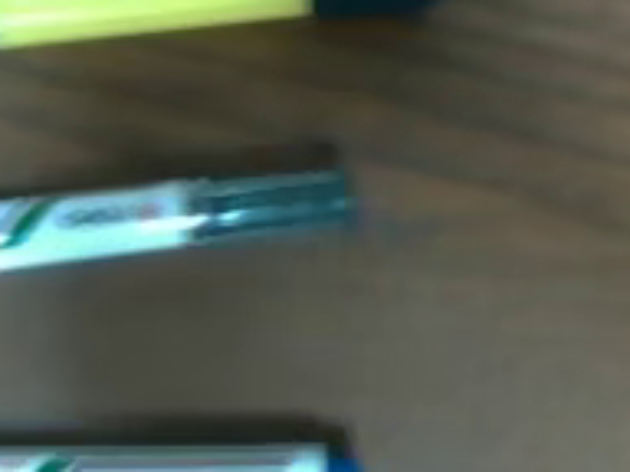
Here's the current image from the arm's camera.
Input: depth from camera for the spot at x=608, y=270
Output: Approximately 10.3 inches.
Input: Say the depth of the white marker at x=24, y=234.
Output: Approximately 9.3 inches.
